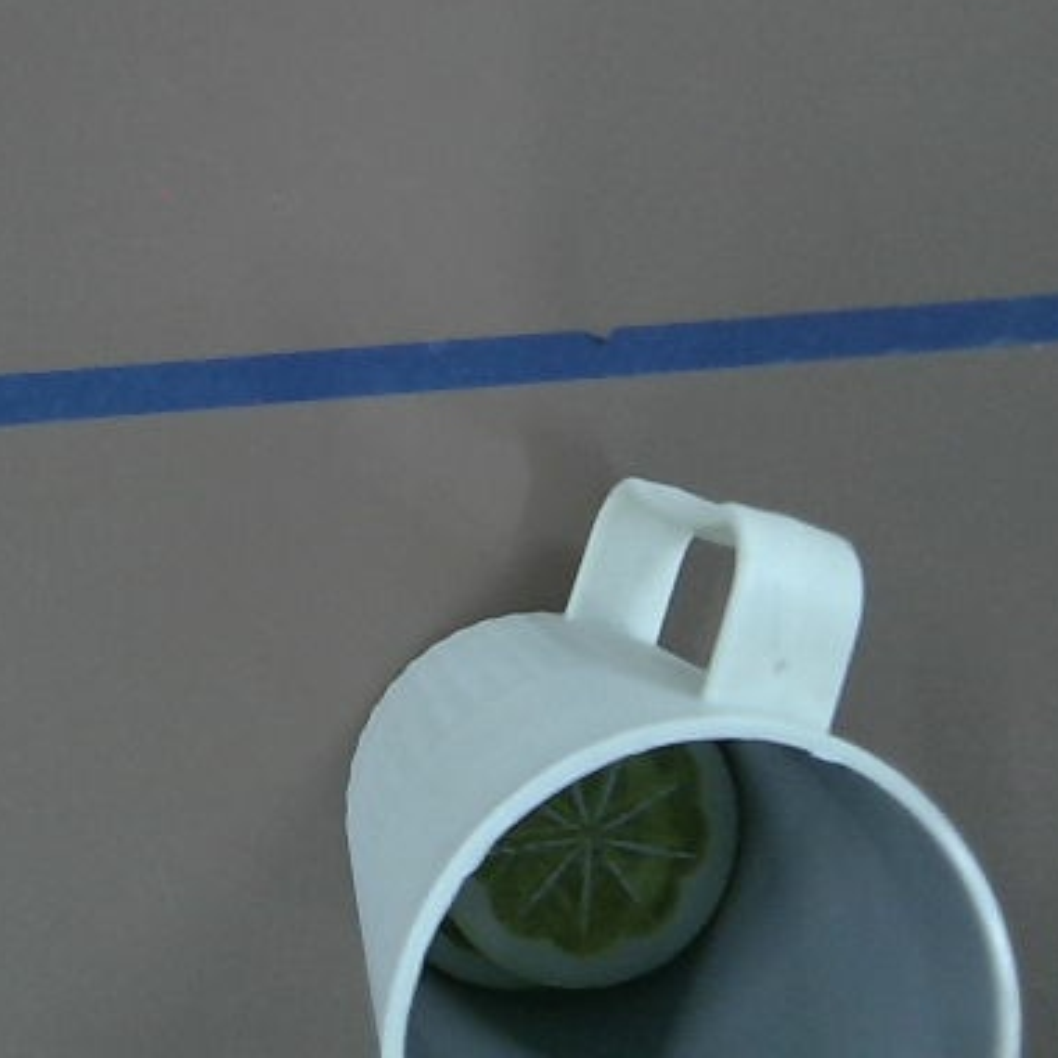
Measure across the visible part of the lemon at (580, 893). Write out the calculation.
Physical span: about 5.9 cm
Edges: (433, 967), (739, 814)
Span in pixels = sqrt((739 - 433)^2 + (967 - 814)^2) = 342 px
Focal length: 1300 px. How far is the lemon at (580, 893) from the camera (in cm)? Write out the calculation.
Distance from the camera = focal length * physical span / span in pixels = 1300 * 5.9 / 342 = 22.4 cm
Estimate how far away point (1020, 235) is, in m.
0.25
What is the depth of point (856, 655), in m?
0.25
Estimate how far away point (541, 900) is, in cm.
22.4
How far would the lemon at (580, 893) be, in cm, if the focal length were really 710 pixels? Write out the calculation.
Distance from the camera = focal length * physical span / span in pixels = 710 * 5.9 / 342 = 12.2 cm
